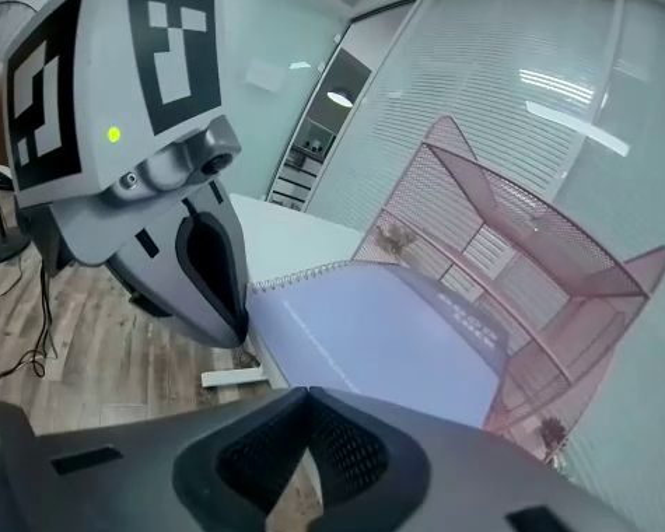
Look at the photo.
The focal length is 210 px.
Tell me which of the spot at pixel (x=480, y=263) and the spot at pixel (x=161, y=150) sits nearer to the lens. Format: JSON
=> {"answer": "spot at pixel (x=161, y=150)"}
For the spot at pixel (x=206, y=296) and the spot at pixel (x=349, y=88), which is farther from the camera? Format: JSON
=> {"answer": "spot at pixel (x=349, y=88)"}
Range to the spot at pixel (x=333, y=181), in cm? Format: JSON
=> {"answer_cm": 120.9}
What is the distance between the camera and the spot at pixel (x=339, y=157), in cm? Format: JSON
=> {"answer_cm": 119.6}
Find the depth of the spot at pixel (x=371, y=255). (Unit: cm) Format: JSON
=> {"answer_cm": 26.6}
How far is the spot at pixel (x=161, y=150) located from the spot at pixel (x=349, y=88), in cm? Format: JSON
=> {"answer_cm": 431.7}
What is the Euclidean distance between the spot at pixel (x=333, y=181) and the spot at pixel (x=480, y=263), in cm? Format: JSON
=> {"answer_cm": 90.5}
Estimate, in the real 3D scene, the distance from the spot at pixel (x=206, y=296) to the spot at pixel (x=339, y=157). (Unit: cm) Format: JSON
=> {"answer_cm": 127.9}
